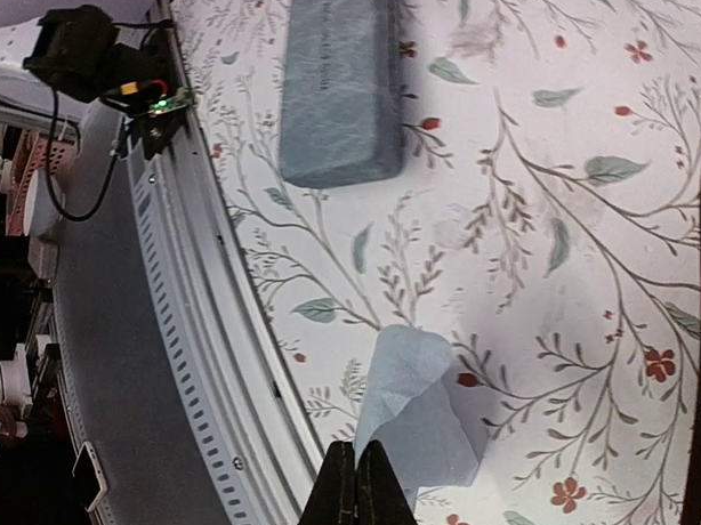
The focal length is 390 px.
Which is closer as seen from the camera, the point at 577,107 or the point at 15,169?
the point at 577,107

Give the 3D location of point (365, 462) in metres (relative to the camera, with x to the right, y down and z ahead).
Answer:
(0.004, 0.046, 0.081)

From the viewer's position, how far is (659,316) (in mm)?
129

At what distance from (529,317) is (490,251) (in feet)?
0.118

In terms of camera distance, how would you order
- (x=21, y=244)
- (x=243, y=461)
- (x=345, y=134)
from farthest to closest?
(x=21, y=244) → (x=243, y=461) → (x=345, y=134)

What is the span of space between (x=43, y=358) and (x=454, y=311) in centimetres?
70.2

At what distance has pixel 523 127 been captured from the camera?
16.8 centimetres

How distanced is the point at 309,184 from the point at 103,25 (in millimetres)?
292

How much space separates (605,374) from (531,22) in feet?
0.591

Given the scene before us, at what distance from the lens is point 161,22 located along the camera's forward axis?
0.388 metres

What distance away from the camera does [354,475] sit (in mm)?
79

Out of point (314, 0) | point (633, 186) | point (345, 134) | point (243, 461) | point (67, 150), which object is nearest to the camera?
point (633, 186)

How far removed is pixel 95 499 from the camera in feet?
1.389

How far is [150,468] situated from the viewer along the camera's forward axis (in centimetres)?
33.6

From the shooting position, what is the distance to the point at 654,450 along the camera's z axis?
122mm

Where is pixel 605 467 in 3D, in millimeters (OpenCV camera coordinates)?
(115, 93, 133)

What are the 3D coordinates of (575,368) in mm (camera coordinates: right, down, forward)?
(99, 47, 148)

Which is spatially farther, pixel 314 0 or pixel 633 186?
pixel 314 0

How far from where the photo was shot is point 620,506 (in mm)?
125

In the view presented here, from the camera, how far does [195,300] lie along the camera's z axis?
29.3cm

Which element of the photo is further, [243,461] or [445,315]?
[243,461]

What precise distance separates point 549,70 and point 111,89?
15.27 inches

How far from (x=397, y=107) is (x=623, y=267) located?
0.138 metres
